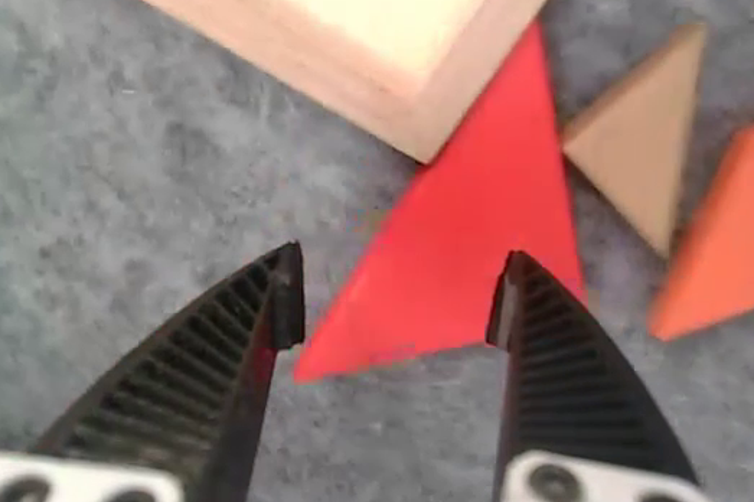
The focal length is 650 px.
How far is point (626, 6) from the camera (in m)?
0.13
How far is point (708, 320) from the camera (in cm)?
15.0
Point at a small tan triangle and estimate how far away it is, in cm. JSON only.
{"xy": [635, 136], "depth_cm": 13.7}
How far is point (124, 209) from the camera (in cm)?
15.0
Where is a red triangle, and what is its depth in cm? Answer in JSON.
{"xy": [460, 234], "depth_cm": 14.5}
